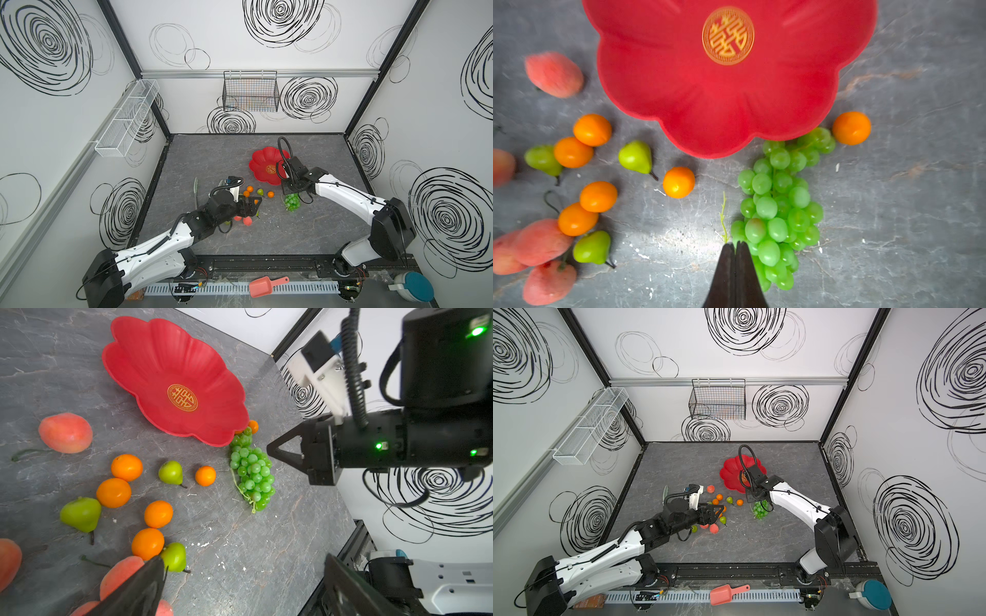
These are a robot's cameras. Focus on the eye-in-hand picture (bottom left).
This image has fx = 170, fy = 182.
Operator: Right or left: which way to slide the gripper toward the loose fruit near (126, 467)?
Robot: Looks like left.
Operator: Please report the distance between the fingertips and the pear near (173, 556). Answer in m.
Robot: It's 0.146 meters.
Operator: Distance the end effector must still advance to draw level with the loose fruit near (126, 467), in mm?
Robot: 127 millimeters or so.
